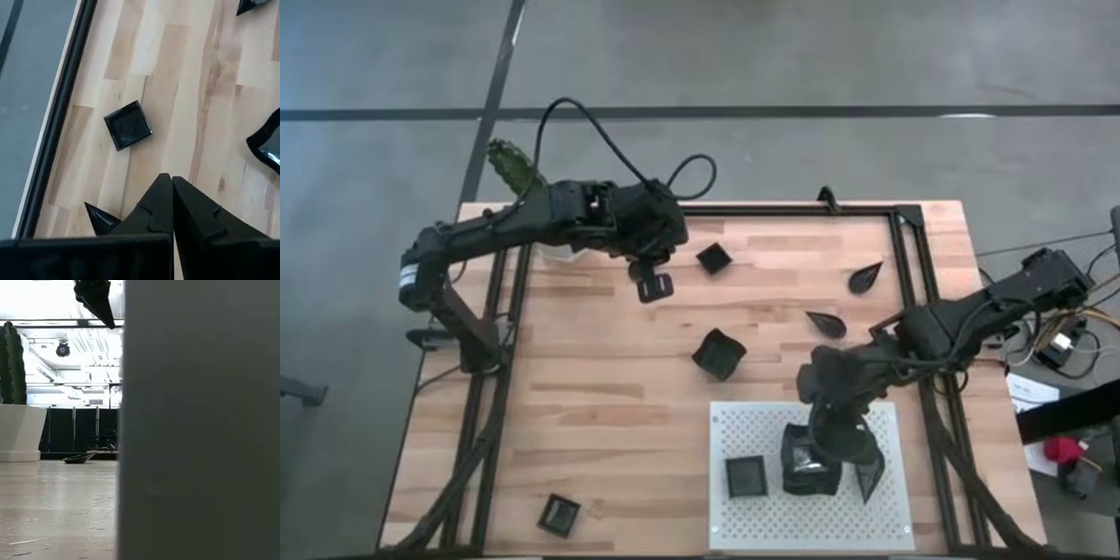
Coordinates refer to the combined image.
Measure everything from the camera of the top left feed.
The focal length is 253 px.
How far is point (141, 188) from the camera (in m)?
0.387
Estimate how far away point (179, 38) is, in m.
0.419
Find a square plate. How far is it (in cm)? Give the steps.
Position in the image: (128, 127)
Edge pixels: (111, 133), (144, 117)
Size in pixels = √((144 − 111)² + (133 − 117)²) = 37 px
Real size ≈ 5.9 cm
Distance = focal length × real size / size in pixels = 253 × 5.9 / 37 = 40.3 cm
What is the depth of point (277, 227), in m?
0.337
